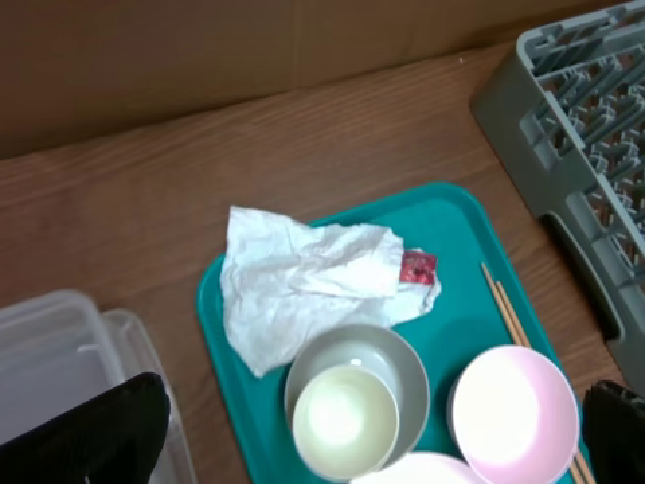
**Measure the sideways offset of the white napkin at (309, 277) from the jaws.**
Left: 6.0 cm.

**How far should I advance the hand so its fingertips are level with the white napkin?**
About 26.2 cm.

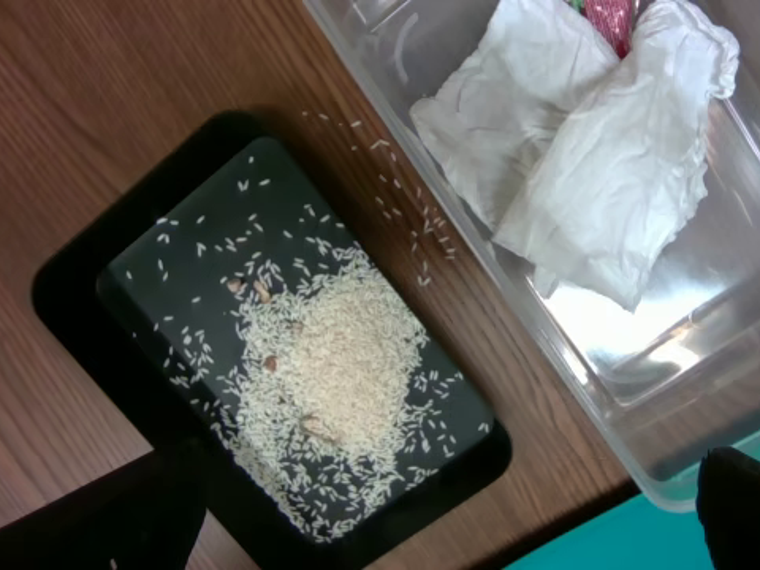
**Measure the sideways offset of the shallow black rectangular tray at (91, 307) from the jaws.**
Left: 24.4 cm.

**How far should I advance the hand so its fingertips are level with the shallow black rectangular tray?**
About 22.8 cm.

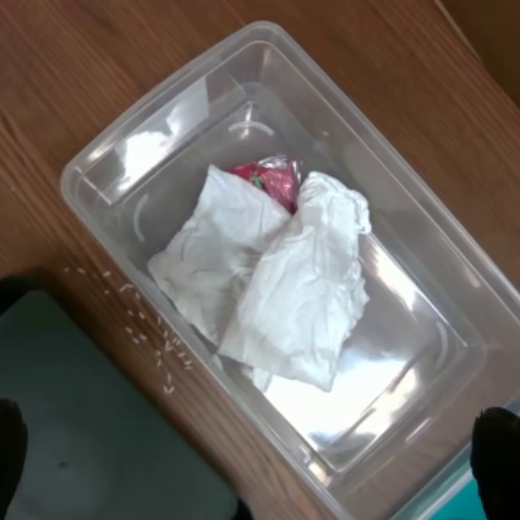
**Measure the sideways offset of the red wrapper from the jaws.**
Right: 1.7 cm.

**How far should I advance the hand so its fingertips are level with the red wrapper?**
About 30.9 cm.

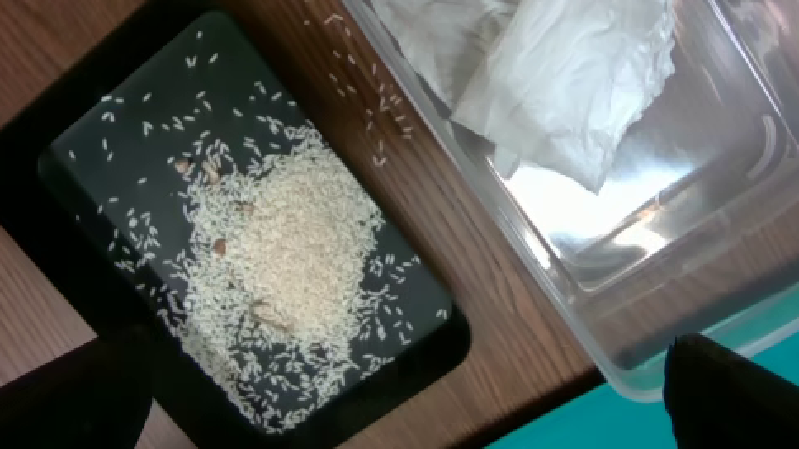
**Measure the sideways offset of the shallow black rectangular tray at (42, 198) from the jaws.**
Left: 23.9 cm.

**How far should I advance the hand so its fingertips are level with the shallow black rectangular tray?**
About 22.7 cm.

